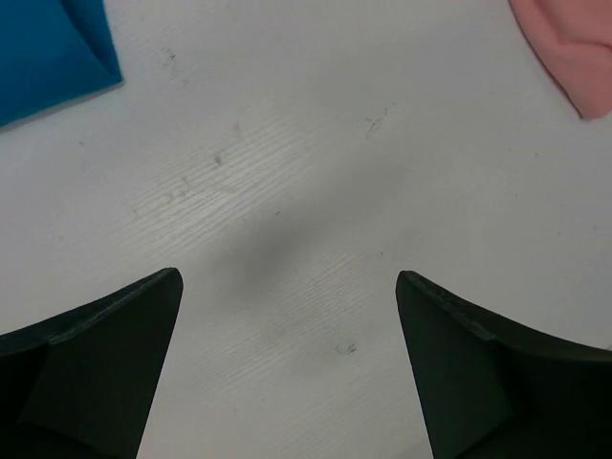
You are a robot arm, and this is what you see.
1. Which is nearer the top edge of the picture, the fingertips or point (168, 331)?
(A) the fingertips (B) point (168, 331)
A
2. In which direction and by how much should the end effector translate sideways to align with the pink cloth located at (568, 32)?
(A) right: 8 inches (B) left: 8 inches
A
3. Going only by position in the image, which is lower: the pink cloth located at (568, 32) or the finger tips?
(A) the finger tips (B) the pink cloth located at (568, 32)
A
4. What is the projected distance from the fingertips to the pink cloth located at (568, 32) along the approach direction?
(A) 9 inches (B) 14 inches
A
